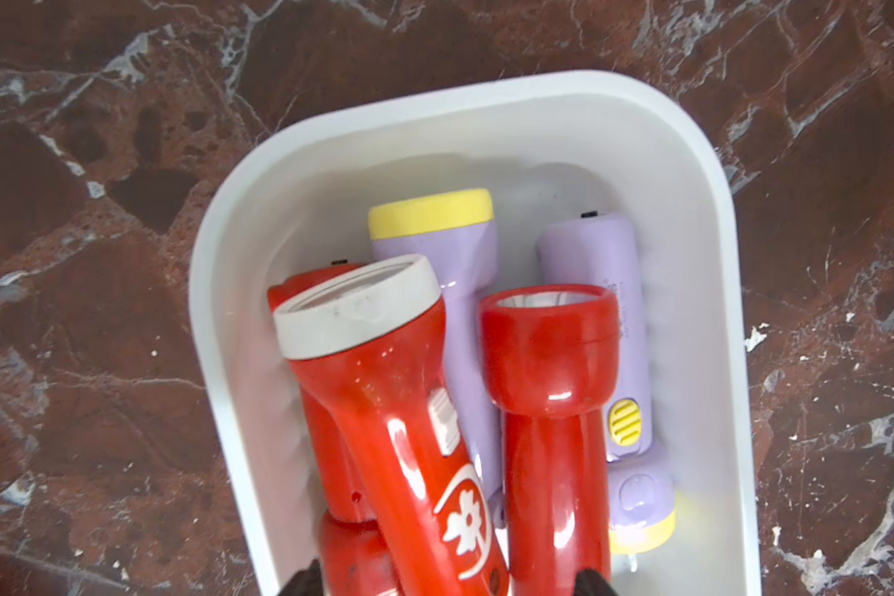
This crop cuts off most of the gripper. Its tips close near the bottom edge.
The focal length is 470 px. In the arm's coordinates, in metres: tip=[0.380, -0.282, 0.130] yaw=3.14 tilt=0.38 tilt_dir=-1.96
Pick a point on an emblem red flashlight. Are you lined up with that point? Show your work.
Emblem red flashlight: pixel (396, 432)
Going straight down, the gripper lands at: (424, 488)
Gap right in the image: about -0.008 m
Gap up in the image: about 0.017 m
Image right, in the arm's axes = (cos(yaw), sin(yaw)) = (cos(3.14), sin(3.14)) = (-1.000, 0.002)
Image up, in the arm's axes = (-sin(yaw), cos(yaw)) = (-0.002, -1.000)
Move = gap right * image right + gap up * image up = -0.008 * (-1.000, 0.002) + 0.017 * (-0.002, -1.000) = (0.008, -0.017) m
Target = tip + move = (0.380, -0.282) + (0.008, -0.017) = (0.388, -0.299) m
Length of the move = sqrt(0.008^2 + (-0.017)^2) = 0.019 m
Lined up (within 0.02 m)? 0.019 < 0.02, so yes
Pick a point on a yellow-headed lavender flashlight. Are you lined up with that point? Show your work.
Yellow-headed lavender flashlight: pixel (433, 226)
Going straight down, the gripper lands at: (424, 488)
Gap right in the image: about 0.006 m
Gap up in the image: about 0.073 m
Image right, in the arm's axes = (cos(yaw), sin(yaw)) = (cos(3.14), sin(3.14)) = (-1.000, 0.002)
Image up, in the arm's axes = (-sin(yaw), cos(yaw)) = (-0.002, -1.000)
Move = gap right * image right + gap up * image up = 0.006 * (-1.000, 0.002) + 0.073 * (-0.002, -1.000) = (-0.006, -0.073) m
Target = tip + move = (0.380, -0.282) + (-0.006, -0.073) = (0.374, -0.355) m
Length of the move = sqrt((-0.006)^2 + (-0.073)^2) = 0.073 m
Lined up (within 0.02 m)? 0.073 >= 0.02, so no
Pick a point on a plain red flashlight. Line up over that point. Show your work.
Plain red flashlight: pixel (550, 417)
Going straight down, the gripper lands at: (424, 488)
Gap right in the image: about 0.040 m
Gap up in the image: about 0.016 m
Image right, in the arm's axes = (cos(yaw), sin(yaw)) = (cos(3.14), sin(3.14)) = (-1.000, 0.002)
Image up, in the arm's axes = (-sin(yaw), cos(yaw)) = (-0.002, -1.000)
Move = gap right * image right + gap up * image up = 0.040 * (-1.000, 0.002) + 0.016 * (-0.002, -1.000) = (-0.040, -0.016) m
Target = tip + move = (0.380, -0.282) + (-0.040, -0.016) = (0.340, -0.298) m
Length of the move = sqrt((-0.040)^2 + (-0.016)^2) = 0.043 m
Lined up before the move (within 0.02 m)? 0.043 >= 0.02, so no
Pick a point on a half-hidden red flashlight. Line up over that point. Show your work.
Half-hidden red flashlight: pixel (355, 565)
Going straight down, the gripper lands at: (424, 488)
Gap right in the image: about -0.023 m
Gap up in the image: about -0.040 m
Image right, in the arm's axes = (cos(yaw), sin(yaw)) = (cos(3.14), sin(3.14)) = (-1.000, 0.002)
Image up, in the arm's axes = (-sin(yaw), cos(yaw)) = (-0.002, -1.000)
Move = gap right * image right + gap up * image up = -0.023 * (-1.000, 0.002) + (-0.040) * (-0.002, -1.000) = (0.023, 0.040) m
Target = tip + move = (0.380, -0.282) + (0.023, 0.040) = (0.403, -0.242) m
Length of the move = sqrt(0.023^2 + 0.040^2) = 0.046 m
Lined up before the move (within 0.02 m)? 0.046 >= 0.02, so no
